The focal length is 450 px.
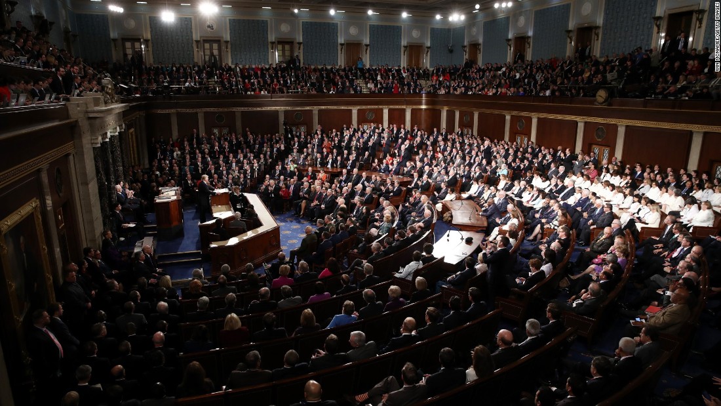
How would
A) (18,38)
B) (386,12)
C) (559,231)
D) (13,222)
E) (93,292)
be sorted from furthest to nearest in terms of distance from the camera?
1. (386,12)
2. (18,38)
3. (559,231)
4. (93,292)
5. (13,222)

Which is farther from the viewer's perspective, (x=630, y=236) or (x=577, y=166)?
(x=577, y=166)

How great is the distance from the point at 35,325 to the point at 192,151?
50.3ft

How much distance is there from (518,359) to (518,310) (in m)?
2.20

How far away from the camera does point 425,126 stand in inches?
1032

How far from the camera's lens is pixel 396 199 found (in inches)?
586

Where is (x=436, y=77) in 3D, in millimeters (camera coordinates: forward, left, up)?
(25969, -4438, 7277)

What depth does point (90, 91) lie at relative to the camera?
36.1 feet

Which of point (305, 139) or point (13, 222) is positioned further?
point (305, 139)

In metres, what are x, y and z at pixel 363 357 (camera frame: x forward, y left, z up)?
(5.05, -0.03, -1.75)

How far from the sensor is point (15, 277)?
19.1 feet

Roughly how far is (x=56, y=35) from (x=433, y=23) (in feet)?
70.7

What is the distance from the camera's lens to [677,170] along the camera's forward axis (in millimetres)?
14242

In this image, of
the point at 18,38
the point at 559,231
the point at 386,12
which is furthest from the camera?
the point at 386,12

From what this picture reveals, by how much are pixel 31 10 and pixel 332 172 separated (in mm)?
12418

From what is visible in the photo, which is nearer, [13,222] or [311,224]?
[13,222]

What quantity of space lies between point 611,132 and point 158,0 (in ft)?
76.1

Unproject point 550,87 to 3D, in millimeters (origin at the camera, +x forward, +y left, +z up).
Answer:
(18141, -7705, 4684)

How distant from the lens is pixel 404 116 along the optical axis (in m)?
26.1

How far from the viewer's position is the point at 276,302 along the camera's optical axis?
6590mm

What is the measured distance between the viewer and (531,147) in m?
17.8

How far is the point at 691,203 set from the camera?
10516mm

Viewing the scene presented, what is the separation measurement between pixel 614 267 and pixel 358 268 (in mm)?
4178
